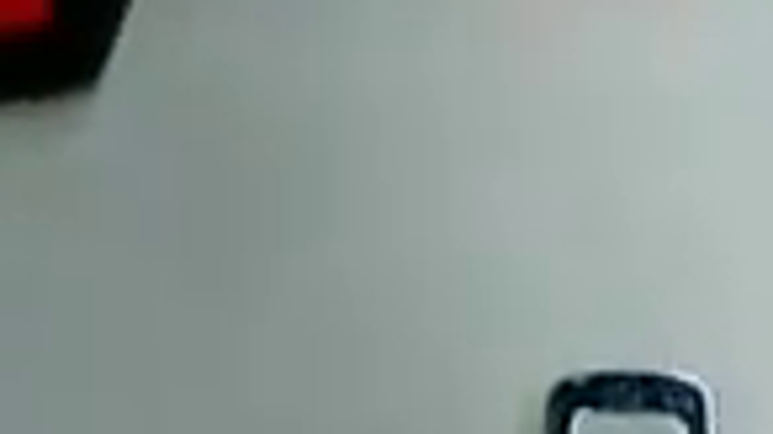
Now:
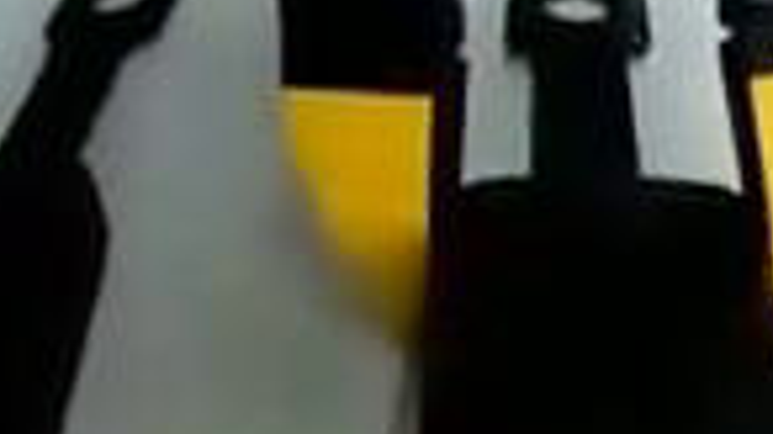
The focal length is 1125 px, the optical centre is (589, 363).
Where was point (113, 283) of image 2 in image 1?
out of view
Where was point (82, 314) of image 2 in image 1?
out of view
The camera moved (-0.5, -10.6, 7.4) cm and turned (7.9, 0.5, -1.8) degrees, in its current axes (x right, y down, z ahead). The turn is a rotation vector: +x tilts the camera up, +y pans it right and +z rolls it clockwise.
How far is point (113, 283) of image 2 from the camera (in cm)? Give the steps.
Match in image 1: out of view, so can't triangulate
Depth ≈ 18.3 cm
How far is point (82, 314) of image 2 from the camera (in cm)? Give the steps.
Match in image 1: out of view, so can't triangulate
Depth ≈ 16.5 cm
